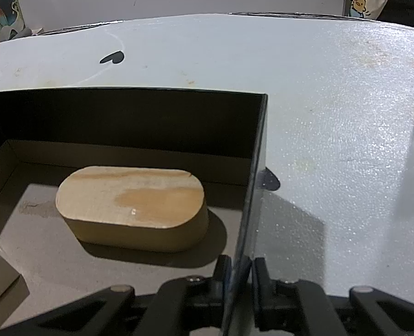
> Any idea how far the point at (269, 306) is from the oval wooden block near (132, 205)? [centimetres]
10.2 cm.
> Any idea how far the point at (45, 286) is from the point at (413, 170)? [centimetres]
23.6 cm.
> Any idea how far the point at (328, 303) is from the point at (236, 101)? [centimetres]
10.6 cm.
